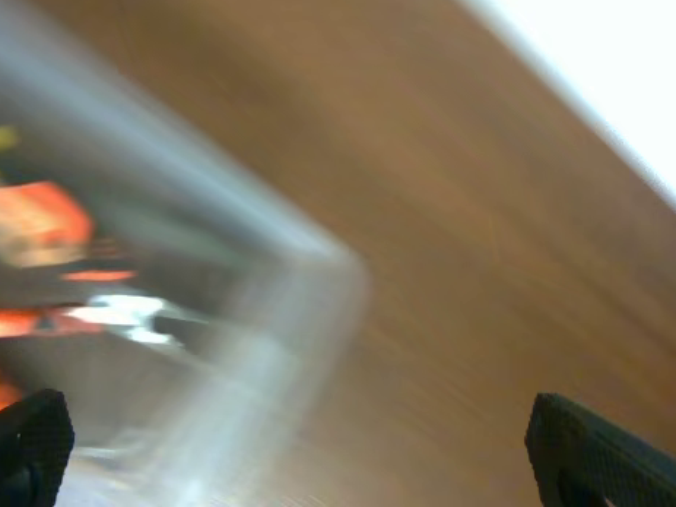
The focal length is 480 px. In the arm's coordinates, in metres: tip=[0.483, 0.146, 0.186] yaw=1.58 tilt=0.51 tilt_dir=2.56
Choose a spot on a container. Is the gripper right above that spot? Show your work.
Container: at (183, 427)
Where the gripper would land: (202, 297)
Offset right in the image ≈ -0.012 m
Offset up in the image ≈ -0.077 m
Image right, in the arm's axes = (cos(yaw), sin(yaw)) = (cos(1.58), sin(1.58)) = (-0.009, 1.000)
Image up, in the arm's axes = (-sin(yaw), cos(yaw)) = (-1.000, -0.009)
Move = offset right × image right + offset up × image up = -0.012 × (-0.009, 1.000) + (-0.077) × (-1.000, -0.009) = (0.077, -0.011) m
Target = tip + move = (0.483, 0.146) + (0.077, -0.011) = (0.560, 0.135) m
Length of the move = √(0.077² + (-0.011)²) = 0.078 m
Lined up (within 0.02 m)? 0.078 ≥ 0.02, so no
